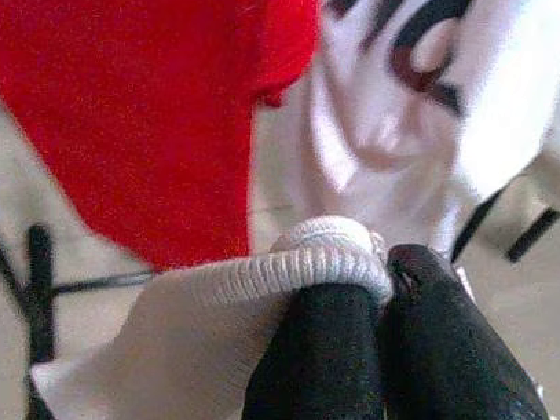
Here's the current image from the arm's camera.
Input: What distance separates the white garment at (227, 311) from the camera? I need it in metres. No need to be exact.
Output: 0.08 m.
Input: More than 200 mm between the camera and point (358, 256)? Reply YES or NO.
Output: NO.
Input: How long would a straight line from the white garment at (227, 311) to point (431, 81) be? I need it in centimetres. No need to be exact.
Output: 44 cm.
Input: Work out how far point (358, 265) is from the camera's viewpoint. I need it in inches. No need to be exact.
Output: 3 in.
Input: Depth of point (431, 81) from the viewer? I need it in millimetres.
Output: 482 mm.
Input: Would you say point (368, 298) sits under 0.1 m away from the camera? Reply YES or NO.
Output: YES.
